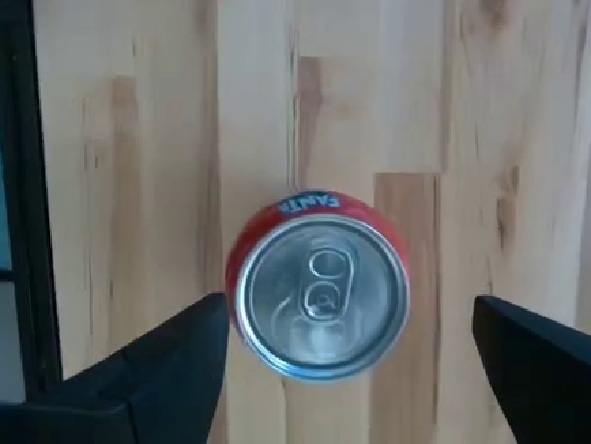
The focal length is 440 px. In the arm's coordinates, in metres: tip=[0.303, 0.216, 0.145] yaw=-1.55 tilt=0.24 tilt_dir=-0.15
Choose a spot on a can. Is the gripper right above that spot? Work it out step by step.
Can: pixel (316, 274)
Going straight down, the gripper lands at: (350, 284)
Offset right in the image ≈ -0.010 m
Offset up in the image ≈ 0.003 m
Image right, in the arm's axes = (cos(yaw), sin(yaw)) = (cos(-1.55), sin(-1.55)) = (0.021, -1.000)
Image up, in the arm's axes = (-sin(yaw), cos(yaw)) = (1.000, 0.021)
Move = offset right × image right + offset up × image up = -0.010 × (0.021, -1.000) + 0.003 × (1.000, 0.021) = (0.003, 0.010) m
Target = tip + move = (0.303, 0.216) + (0.003, 0.010) = (0.306, 0.226) m
Length of the move = √(0.003² + 0.010²) = 0.010 m
Lined up (within 0.02 m)? 0.010 < 0.02, so yes
